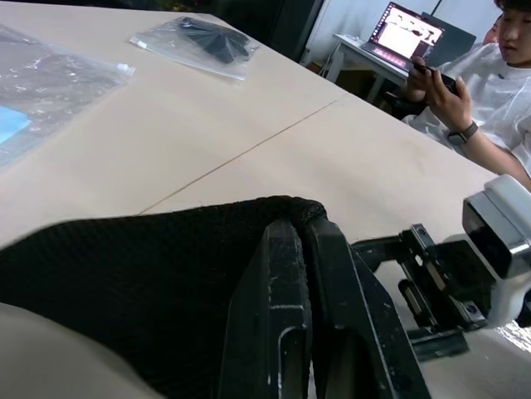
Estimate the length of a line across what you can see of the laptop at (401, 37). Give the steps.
Real size ≈ 27.2 cm
Endpoints: (378, 24), (430, 55)
Size in pixels = √((430 - 378)² + (55 - 24)²) = 61 px
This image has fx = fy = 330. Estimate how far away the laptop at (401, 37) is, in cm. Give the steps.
Distance from the camera = focal length · real size / size in pixels = 330 · 27.2 / 61 = 147.1 cm
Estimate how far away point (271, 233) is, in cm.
7.9
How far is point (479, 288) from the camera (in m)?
0.175
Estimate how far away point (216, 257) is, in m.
0.103
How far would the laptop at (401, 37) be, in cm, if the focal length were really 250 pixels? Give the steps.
Distance from the camera = focal length · real size / size in pixels = 250 · 27.2 / 61 = 111.5 cm
